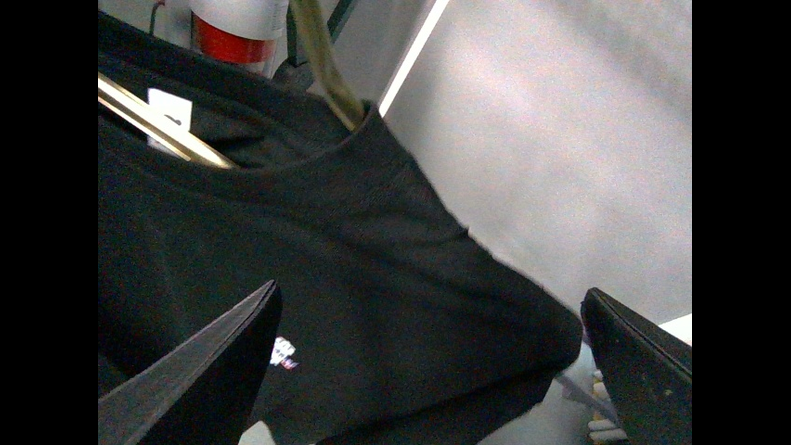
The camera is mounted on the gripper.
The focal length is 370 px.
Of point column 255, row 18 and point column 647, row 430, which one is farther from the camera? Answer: Point column 255, row 18
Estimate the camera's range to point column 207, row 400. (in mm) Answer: 68 mm
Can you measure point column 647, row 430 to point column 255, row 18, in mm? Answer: 461 mm
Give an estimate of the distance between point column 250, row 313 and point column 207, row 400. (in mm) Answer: 19 mm
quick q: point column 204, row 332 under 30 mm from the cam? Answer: No
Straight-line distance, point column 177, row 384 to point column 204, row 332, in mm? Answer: 13 mm
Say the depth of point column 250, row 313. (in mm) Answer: 82 mm
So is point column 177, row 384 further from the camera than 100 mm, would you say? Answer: No
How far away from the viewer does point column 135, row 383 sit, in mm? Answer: 61 mm
